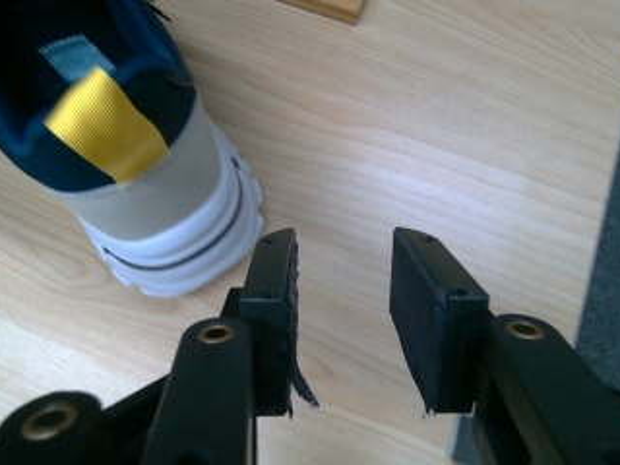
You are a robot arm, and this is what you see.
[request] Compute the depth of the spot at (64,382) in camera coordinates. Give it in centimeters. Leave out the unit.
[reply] 19.4
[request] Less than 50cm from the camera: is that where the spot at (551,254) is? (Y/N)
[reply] Y
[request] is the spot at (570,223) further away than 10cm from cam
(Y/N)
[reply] Y
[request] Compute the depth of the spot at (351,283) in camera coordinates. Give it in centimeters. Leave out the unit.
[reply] 20.7
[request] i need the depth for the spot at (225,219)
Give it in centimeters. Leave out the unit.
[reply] 18.0
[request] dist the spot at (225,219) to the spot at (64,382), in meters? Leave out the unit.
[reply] 0.109
